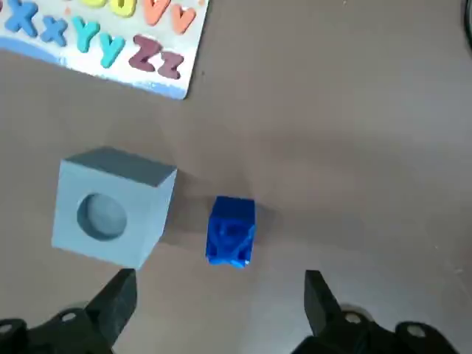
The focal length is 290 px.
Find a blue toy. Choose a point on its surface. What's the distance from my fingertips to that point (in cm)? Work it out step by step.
Where the fingertips would meet: at (222, 273), depth ≈ 15.6 cm
Blue toy: at (231, 230), depth ≈ 27.5 cm
Forward = object depth - fingertip depth = 27.5 - 15.6 = 11.9 cm
Right of the fingertips ≈ 0.3 cm
Down from the fingertips ≈ -0.3 cm
Total distance = sqrt(forward^2 + right^2 + down^2) = sqrt(11.9^2 + 0.3^2 + (-0.3)^2) = 11.9 cm
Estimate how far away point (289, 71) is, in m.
0.299
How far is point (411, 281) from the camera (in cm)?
36.1
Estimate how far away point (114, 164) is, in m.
0.287
